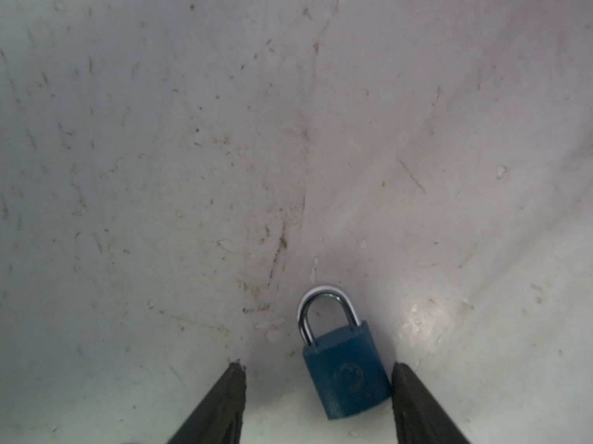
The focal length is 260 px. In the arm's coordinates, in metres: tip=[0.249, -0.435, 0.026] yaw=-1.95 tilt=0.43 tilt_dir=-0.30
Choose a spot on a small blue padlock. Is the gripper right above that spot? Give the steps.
Small blue padlock: pixel (343, 375)
Where the gripper would land: (318, 382)
Gap right in the image: about 0.009 m
Gap up in the image: about 0.005 m
Image right, in the arm's axes = (cos(yaw), sin(yaw)) = (cos(-1.95), sin(-1.95)) = (-0.370, -0.929)
Image up, in the arm's axes = (-sin(yaw), cos(yaw)) = (0.929, -0.370)
Move = gap right * image right + gap up * image up = 0.009 * (-0.370, -0.929) + 0.005 * (0.929, -0.370) = (0.001, -0.010) m
Goal = tip + move = (0.249, -0.435) + (0.001, -0.010) = (0.250, -0.445) m
Distance to move = sqrt(0.001^2 + (-0.010)^2) = 0.010 m
Lined up (within 0.02 m)? 0.010 < 0.02, so yes
